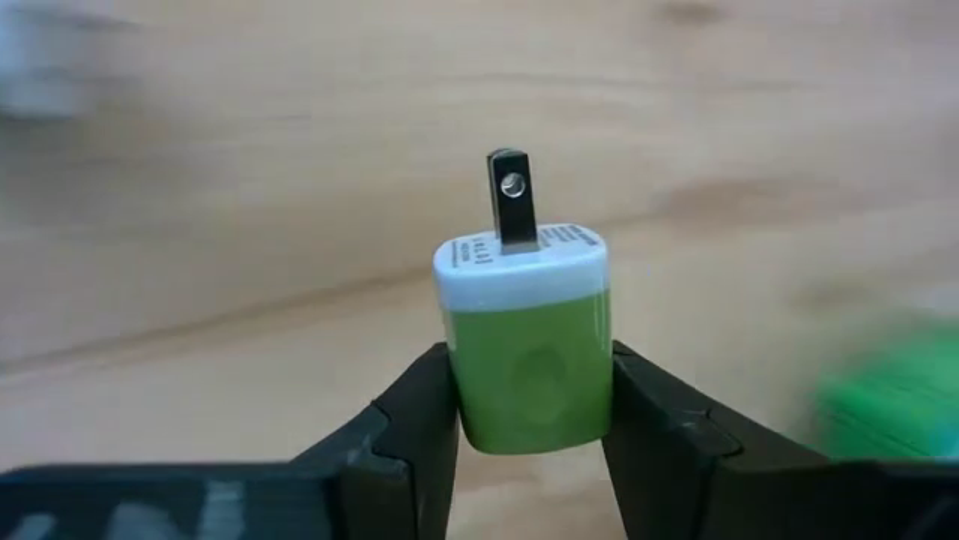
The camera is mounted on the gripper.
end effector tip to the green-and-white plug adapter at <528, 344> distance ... 3 centimetres
